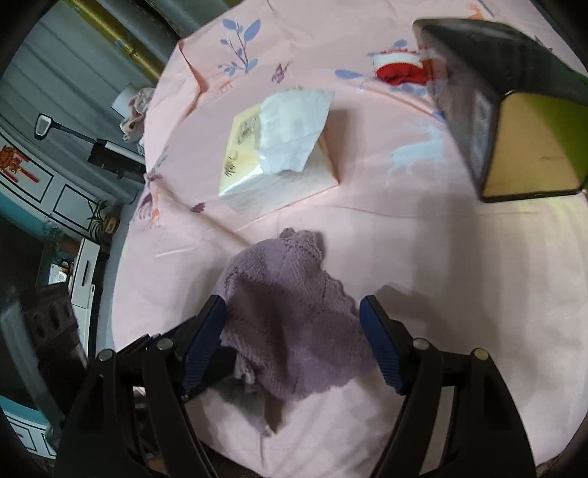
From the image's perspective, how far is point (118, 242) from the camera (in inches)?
62.85

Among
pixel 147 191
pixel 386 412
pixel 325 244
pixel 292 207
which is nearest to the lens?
pixel 386 412

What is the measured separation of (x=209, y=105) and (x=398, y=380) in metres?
0.57

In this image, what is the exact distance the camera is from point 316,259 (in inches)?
6.03

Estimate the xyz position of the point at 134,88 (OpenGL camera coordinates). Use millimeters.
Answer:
(-793, 755, -706)

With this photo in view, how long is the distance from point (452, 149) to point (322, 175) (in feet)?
0.37

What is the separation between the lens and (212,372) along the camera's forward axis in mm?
102

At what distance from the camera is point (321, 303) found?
0.449ft

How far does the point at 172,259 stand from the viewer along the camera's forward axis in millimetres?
251

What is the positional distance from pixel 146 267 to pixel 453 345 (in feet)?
1.17

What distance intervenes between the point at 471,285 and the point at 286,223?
0.480ft

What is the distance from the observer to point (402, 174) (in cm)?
15.3

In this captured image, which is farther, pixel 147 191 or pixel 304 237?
pixel 147 191

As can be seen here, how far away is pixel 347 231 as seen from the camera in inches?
6.20

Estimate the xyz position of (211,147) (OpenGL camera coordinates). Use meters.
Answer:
(-0.134, 0.149, -0.323)

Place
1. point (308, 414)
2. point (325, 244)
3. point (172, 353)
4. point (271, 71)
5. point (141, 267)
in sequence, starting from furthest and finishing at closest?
1. point (271, 71)
2. point (141, 267)
3. point (325, 244)
4. point (308, 414)
5. point (172, 353)

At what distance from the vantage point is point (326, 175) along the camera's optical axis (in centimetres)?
16.6

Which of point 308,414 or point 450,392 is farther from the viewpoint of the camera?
point 308,414

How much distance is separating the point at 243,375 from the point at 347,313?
0.07 metres

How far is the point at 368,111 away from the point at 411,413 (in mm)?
241

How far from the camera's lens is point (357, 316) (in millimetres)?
130

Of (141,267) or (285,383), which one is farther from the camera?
(141,267)

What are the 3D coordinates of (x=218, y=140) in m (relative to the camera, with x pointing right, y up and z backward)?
(-0.123, 0.161, -0.323)
